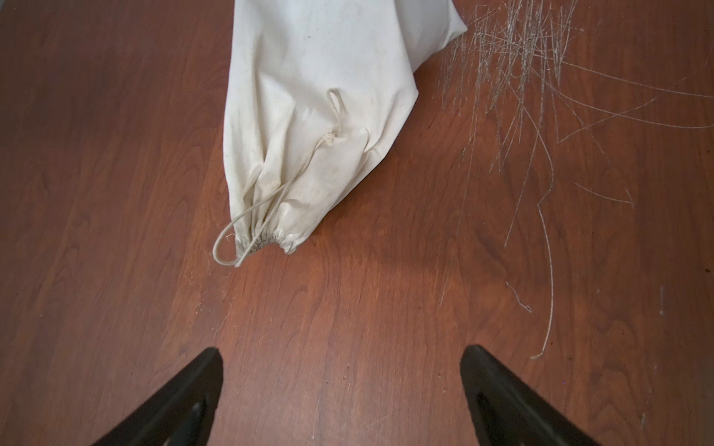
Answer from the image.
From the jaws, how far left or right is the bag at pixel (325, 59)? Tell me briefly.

Should be 1.6 centimeters left.

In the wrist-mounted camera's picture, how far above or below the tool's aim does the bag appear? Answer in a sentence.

The bag is 10.4 centimeters up.

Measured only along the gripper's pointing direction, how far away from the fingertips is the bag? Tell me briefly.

Roughly 16.6 centimeters ahead of the tips.

